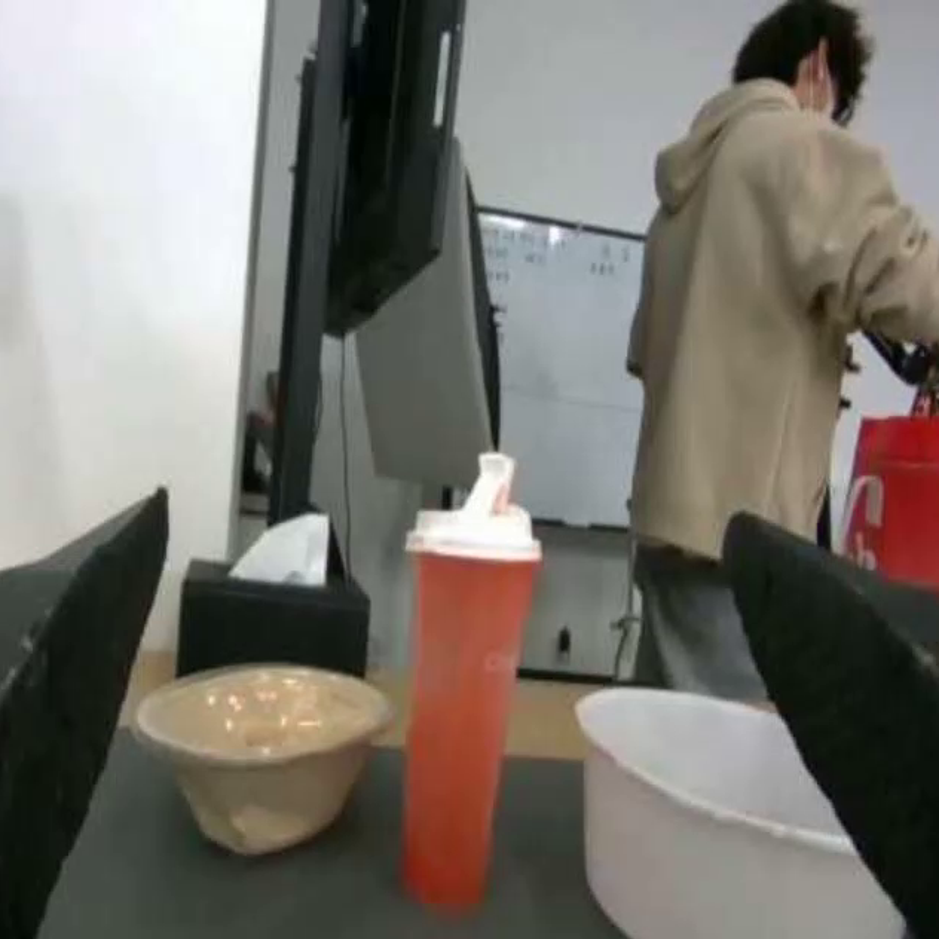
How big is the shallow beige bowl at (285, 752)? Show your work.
Actual size ~ 13.2 cm
Endpoints: (228, 670), (332, 820)
Apparent size = sqrt((332 - 228)**2 + (820 - 670)**2) = 183 px
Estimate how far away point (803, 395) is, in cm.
131.9
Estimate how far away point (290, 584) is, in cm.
79.4
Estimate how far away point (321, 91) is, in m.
0.981
